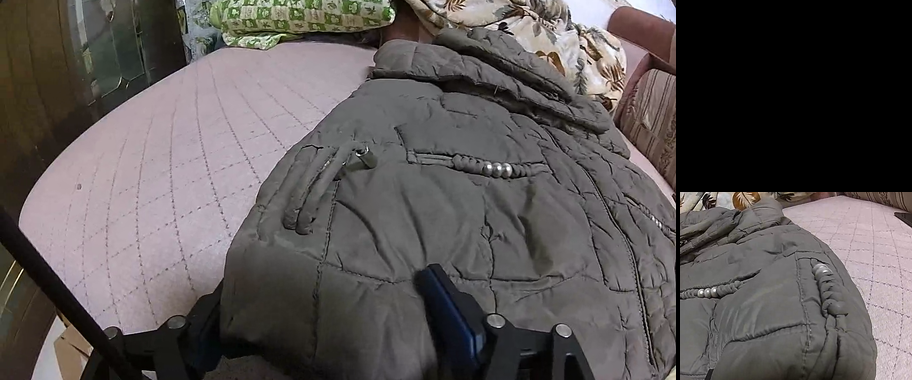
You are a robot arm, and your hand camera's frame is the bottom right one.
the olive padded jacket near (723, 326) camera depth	4.8in.
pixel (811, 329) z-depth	2.7in.
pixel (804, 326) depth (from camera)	2.8in.
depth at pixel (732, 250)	9.6in.
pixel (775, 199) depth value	23.8in.
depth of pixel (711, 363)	4.1in.
